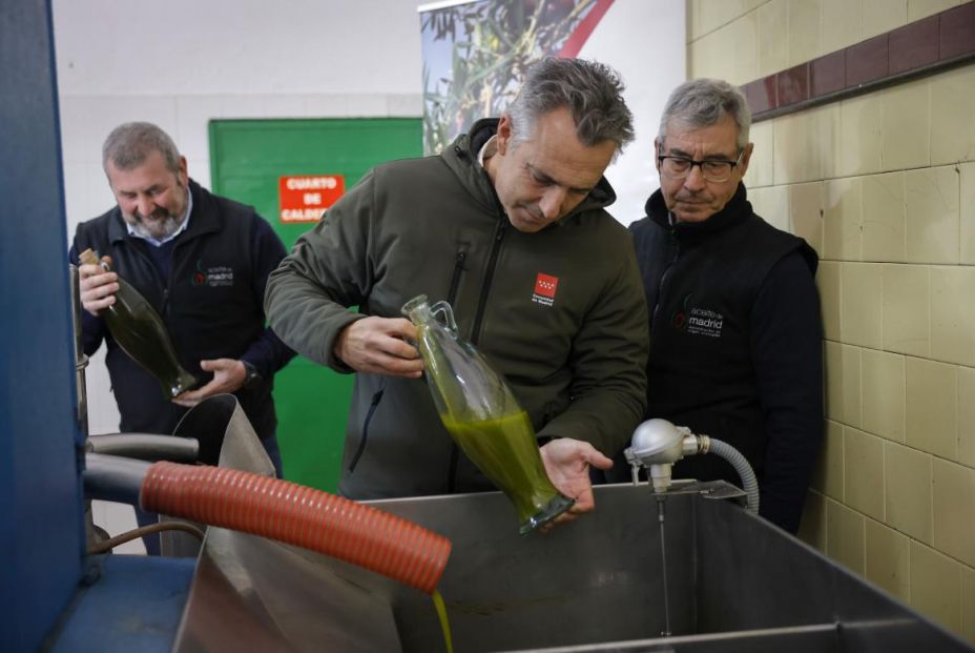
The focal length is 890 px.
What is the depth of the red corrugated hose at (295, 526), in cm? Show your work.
Edge pixels: (147, 473), (446, 563)
Physical span ≈ 30.8 cm
Span in pixels = √((446 - 147)² + (563 - 473)²) = 312 px
Depth = focal length · physical span / span in pixels = 890 · 30.8 / 312 = 87.9 cm
